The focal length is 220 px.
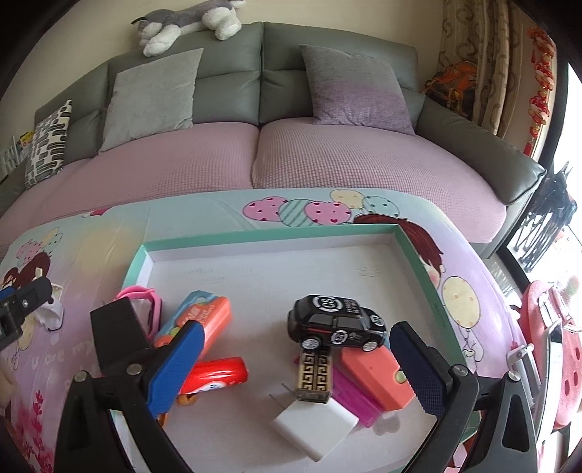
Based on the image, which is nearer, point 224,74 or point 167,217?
point 167,217

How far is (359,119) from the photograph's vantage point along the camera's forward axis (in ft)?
2.081

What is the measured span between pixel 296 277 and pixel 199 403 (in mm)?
145

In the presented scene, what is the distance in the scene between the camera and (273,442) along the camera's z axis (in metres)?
0.120

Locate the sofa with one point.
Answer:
[224,50]

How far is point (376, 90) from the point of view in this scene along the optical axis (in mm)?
604

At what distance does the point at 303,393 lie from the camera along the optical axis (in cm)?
11.5

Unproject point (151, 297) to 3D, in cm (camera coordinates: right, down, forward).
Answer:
(-13.3, 3.8, 17.5)

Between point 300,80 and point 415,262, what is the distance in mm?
822

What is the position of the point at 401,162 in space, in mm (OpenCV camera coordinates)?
(253, -225, 457)

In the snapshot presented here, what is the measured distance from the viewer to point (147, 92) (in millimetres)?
501

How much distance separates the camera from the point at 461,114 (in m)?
0.736

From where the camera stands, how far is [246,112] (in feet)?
2.386

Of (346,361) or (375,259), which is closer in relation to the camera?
(346,361)

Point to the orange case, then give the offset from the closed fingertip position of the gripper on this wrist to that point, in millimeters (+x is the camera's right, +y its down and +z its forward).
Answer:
[211,313], offset (-65, 7, 31)

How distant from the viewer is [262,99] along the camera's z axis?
718 millimetres

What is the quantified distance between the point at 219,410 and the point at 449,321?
0.202m

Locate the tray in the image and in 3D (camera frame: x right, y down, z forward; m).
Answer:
(408, 250), at (0.122, -0.007, 0.220)

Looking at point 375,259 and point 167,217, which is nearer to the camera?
point 375,259

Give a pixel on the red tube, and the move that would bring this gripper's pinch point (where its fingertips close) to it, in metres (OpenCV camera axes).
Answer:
(217, 374), offset (-0.053, 0.042, 0.000)

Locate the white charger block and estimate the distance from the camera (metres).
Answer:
[315, 426], 0.109 metres

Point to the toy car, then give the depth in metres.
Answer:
(336, 321), 0.135 metres

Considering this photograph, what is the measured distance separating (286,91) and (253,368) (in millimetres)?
881
